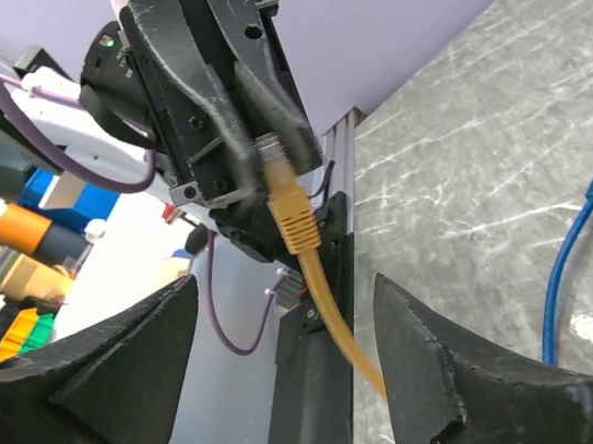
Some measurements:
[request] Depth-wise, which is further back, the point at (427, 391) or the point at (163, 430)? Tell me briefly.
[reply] The point at (163, 430) is farther.
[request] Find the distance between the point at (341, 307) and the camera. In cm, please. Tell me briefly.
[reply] About 45.4 centimeters from the camera.
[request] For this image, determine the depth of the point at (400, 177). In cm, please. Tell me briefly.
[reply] 50.1 centimeters.
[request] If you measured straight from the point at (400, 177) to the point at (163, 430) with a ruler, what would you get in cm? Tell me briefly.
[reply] 43.2 centimeters
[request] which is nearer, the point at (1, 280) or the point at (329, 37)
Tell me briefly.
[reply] It looks like the point at (329, 37) is nearer.
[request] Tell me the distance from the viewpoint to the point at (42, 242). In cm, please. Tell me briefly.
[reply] Roughly 238.8 centimeters.
